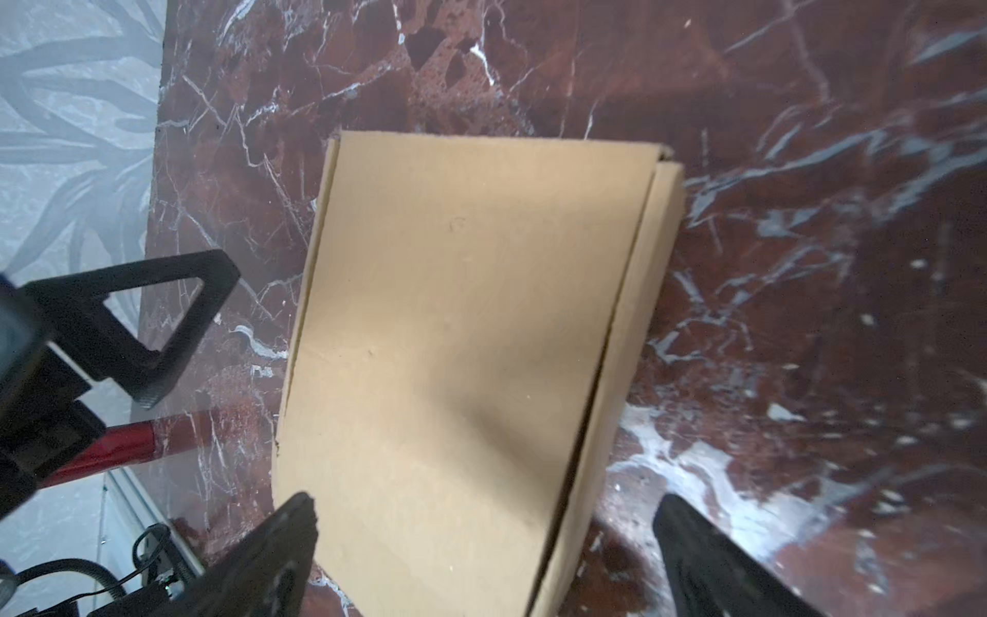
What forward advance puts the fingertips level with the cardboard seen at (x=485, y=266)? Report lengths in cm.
5.2 cm

